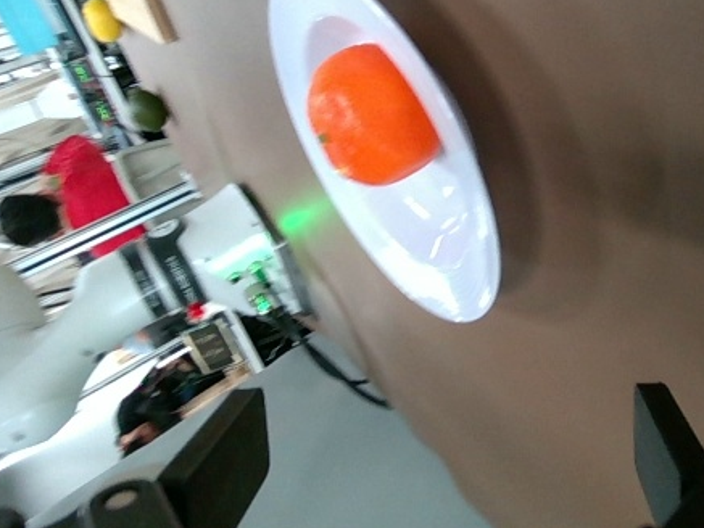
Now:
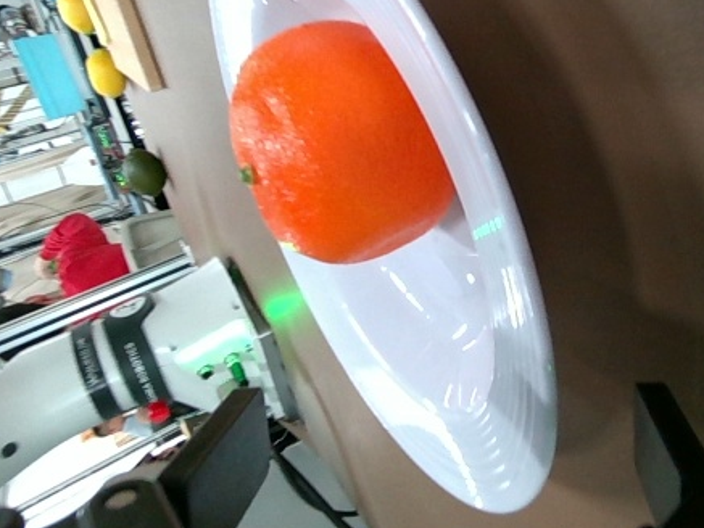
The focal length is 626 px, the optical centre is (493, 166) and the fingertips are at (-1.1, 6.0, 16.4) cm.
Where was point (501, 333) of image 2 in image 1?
[471, 219]
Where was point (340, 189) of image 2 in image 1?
[379, 144]
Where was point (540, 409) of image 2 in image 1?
[491, 254]
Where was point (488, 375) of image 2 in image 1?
[465, 244]
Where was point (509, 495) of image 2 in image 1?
[478, 306]
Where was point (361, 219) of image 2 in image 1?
[391, 160]
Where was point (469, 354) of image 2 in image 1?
[454, 235]
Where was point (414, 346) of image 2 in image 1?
[418, 234]
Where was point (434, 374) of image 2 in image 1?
[431, 249]
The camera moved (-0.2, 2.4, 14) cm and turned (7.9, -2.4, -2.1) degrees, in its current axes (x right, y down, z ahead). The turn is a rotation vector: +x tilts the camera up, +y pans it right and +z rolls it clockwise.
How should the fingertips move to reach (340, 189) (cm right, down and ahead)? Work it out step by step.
Same point in image 1: (379, 144)
Lens distortion: small
Without the rotation = (379, 144) rotated by (-7.9, 2.4, 2.1) degrees = (405, 227)
Parallax in x = 405 − 340 = 65 px
Pixels from centre = 405 − 493 = -88 px
Depth = (focal length × move right − pixels from centre × move ahead) / parallax = (626 × (-0.2) − (-88) × 14) / 65 = (-125.2 − (-1232)) / 65 = 1106.8 / 65 = 17.0 cm
Right of the camera = (x − centre x) × depth / focal length = (340 − 493) × 17.0 / 626 = -4.2 cm
Down from the camera = (y − centre y) × depth / focal length = (189 − 166) × 17.0 / 626 = 0.6 cm
Offset = (right, down, depth) − fingertips = (-4.2, 0.6, 17.0) − (-1.1, 6.0, 16.4) = (-3.1, -5.4, 0.6) cm
Between the fingers? no
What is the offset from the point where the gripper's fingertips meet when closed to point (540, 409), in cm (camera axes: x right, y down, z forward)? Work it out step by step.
Same point in image 1: (491, 254)
Lens distortion: small
Without the rotation = (491, 254) rotated by (-7.9, 2.4, 2.1) degrees = (513, 345)
Parallax in y = 345 − 409 = -64 px
Pixels from centre = 345 − 166 = 179 px
Depth = (focal length × move down − pixels from centre × move ahead) / parallax = (626 × 2.4 − 179 × 14) / (-64) = (1502.4 − 2506) / (-64) = -1003.6 / (-64) = 15.7 cm
Right of the camera = (x − centre x) × depth / focal length = (540 − 493) × 15.7 / 626 = 1.2 cm
Down from the camera = (y − centre y) × depth / focal length = (409 − 166) × 15.7 / 626 = 6.1 cm
Offset = (right, down, depth) − fingertips = (1.2, 6.1, 15.7) − (-1.1, 6.0, 16.4) = (2.3, 0.1, -0.7) cm
Between the fingers? maybe
